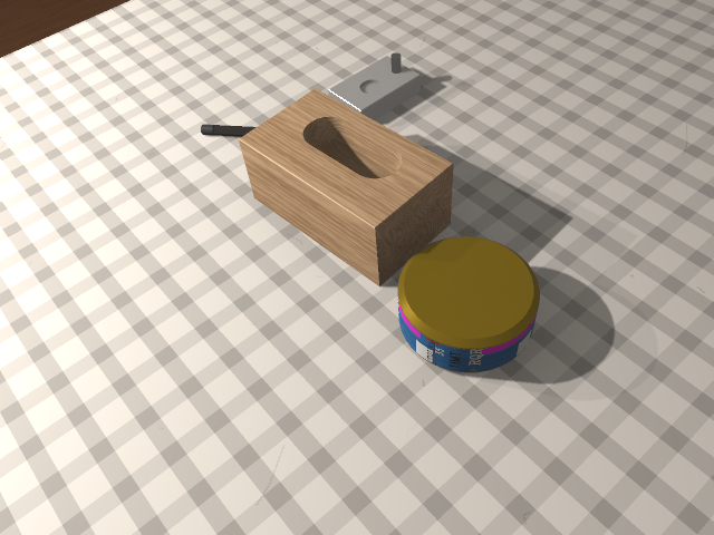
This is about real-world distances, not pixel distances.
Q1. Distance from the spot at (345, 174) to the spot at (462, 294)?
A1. About 11.1 centimetres

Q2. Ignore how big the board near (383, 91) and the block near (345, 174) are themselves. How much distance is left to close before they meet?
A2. About 3.8 centimetres

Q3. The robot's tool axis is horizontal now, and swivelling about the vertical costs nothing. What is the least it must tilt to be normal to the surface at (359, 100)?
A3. About 89°

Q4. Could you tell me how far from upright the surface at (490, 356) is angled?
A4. About 0°

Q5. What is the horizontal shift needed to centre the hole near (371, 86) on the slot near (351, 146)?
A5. About 12.3 centimetres

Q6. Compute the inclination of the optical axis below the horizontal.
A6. About 51°

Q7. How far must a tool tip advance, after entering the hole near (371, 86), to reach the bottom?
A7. About 0.3 centimetres

